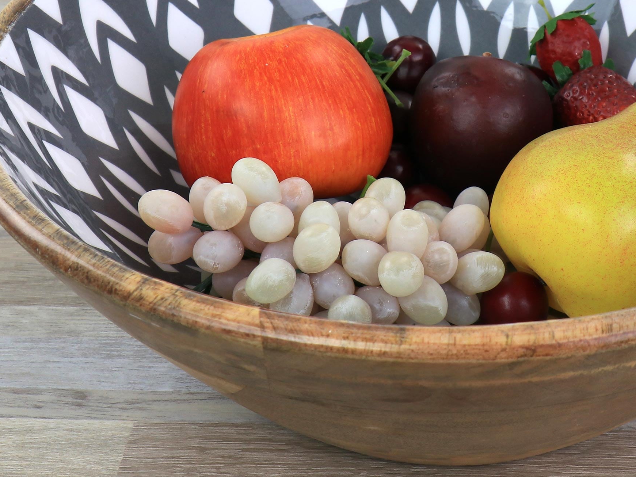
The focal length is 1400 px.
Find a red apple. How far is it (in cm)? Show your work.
Position in the image: (283, 110)
Edges: (175, 101), (391, 121)
Span in pixels = sqrt((391 - 175)^2 + (121 - 101)^2) = 217 px
Real span ≈ 7.8 cm
Depth = focal length * real span / span in pixels = 1400 * 7.8 / 217 = 50.3 cm
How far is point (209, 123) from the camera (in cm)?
50.1
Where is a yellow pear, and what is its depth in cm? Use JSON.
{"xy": [611, 204], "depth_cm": 45.9}
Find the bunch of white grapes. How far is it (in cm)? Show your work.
Position in the image: (331, 248)
Edges: (141, 218), (503, 273)
Span in pixels = sqrt((503 - 141)^2 + (273 - 218)^2) = 366 px
Real span ≈ 11.8 cm
Depth = focal length * real span / span in pixels = 1400 * 11.8 / 366 = 45.1 cm
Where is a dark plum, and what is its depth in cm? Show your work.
Position in the image: (475, 119)
Edges: (418, 167), (532, 73)
Span in pixels = sqrt((532 - 418)^2 + (167 - 73)^2) = 148 px
Real span ≈ 5.4 cm
Depth = focal length * real span / span in pixels = 1400 * 5.4 / 148 = 51.1 cm
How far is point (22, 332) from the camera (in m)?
0.494
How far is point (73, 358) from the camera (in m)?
0.483
